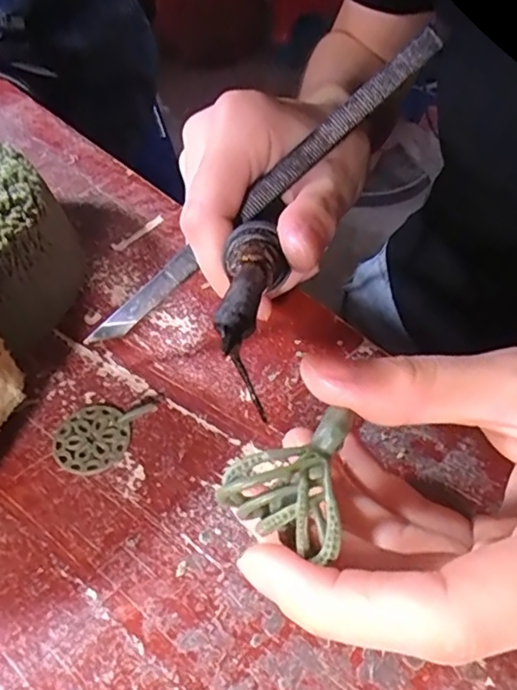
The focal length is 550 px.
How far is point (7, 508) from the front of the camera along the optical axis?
0.179 metres

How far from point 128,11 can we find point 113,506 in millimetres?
689

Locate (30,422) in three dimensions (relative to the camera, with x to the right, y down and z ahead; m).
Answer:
(-0.082, 0.028, 0.198)

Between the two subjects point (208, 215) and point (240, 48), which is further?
point (240, 48)

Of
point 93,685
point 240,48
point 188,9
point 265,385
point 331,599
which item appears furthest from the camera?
point 240,48

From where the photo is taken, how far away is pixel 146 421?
19.5 cm

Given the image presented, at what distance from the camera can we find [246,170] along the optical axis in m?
0.185

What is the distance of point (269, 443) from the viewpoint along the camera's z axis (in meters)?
0.189

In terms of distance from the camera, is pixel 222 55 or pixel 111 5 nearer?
pixel 111 5

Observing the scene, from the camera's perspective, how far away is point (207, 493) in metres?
0.179

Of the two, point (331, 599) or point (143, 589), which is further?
point (143, 589)

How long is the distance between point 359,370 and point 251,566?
0.162 feet

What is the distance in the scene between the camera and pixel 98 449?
0.189m

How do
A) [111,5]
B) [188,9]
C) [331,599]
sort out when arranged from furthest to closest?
[188,9] > [111,5] > [331,599]

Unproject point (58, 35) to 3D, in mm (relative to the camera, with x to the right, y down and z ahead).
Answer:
(-210, -324, 577)

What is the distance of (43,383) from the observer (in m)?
0.209

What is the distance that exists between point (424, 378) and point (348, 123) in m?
0.109

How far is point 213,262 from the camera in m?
0.185

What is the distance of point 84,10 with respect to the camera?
60.4cm

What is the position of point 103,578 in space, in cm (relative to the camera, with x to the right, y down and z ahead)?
(-4.6, 7.0, 16.4)

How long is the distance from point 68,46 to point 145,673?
2.078 feet

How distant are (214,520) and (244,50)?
2.190 m

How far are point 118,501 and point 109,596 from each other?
0.094 ft
